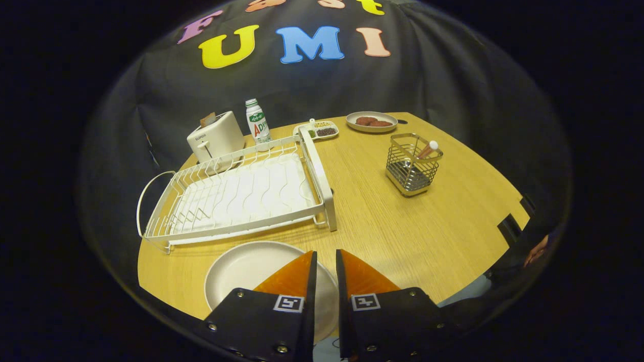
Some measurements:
What distance is the white plate at (252, 273) from the camera at? Approximately 17.6 centimetres.
The small bottle at (257, 122) vs the spoon at (428, 149), which is nearer the lens? The spoon.
Give me the depth of the white dish rack at (236, 196). Approximately 33.1 centimetres.
depth from camera for the white toaster at (216, 137) Approximately 36.2 centimetres.
Could you tell me how far apart the white plate at (252, 273) and the white toaster at (216, 137) really are? Approximately 37.6 centimetres.
Give me the range from the camera to the point at (420, 223). Approximately 21.4 centimetres.
Determine whether the point at (284, 290) is positioned farther from the camera than the wooden table at (405, 227). Answer yes or no. No.
